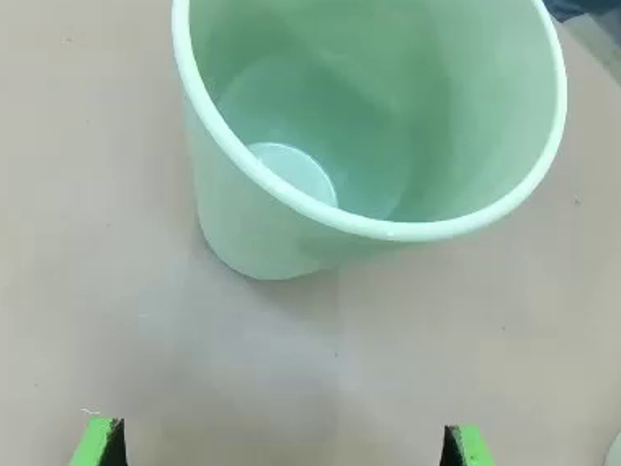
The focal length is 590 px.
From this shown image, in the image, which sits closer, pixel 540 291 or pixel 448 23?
pixel 448 23

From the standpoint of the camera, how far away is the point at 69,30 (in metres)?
0.271

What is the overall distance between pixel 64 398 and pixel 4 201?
95 mm

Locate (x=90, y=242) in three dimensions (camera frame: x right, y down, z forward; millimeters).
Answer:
(-99, 4, 254)

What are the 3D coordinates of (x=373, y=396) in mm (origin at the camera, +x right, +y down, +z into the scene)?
(31, 77, 270)

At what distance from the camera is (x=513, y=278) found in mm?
299

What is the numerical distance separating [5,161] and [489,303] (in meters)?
0.249

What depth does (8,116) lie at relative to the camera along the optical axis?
256mm

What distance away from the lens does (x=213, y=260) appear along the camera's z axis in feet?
0.870

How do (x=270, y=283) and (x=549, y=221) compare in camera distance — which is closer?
(x=270, y=283)

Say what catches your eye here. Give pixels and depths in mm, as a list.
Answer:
- mint tumbler (375, 120): 219 mm

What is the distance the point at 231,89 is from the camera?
21.2 cm

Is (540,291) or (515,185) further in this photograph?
(540,291)

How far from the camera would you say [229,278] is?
0.870ft

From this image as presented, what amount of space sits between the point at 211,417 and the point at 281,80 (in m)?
0.148

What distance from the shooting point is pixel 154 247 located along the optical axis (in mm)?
260

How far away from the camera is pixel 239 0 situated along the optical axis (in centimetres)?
15.7

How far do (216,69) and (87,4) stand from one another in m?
0.144
